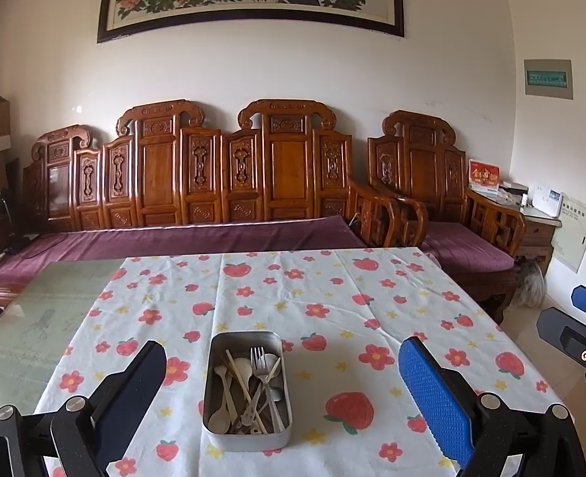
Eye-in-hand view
Pixel (147,82) appears at a camera distance of 1.32 meters.
From pixel (254,387) to pixel (176,231) it is 1.11 meters.
In camera coordinates, pixel (176,231) has a depth of 1.36 meters.
